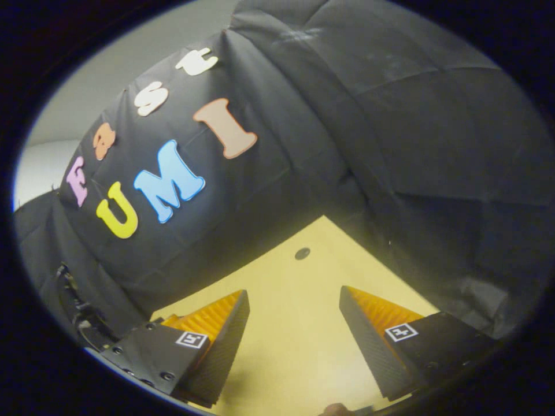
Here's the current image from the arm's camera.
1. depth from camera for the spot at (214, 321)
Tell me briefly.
About 3.5 inches from the camera.
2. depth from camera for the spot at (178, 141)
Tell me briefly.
About 29.4 inches from the camera.
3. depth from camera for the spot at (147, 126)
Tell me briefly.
About 27.6 inches from the camera.
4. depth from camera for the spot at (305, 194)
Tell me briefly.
About 35.7 inches from the camera.
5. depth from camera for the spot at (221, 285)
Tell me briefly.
About 26.2 inches from the camera.
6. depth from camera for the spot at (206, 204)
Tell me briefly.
About 33.4 inches from the camera.
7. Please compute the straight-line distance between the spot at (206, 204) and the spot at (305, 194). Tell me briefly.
Around 19.2 inches.
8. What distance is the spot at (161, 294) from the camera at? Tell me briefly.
Somewhere near 36.0 inches.
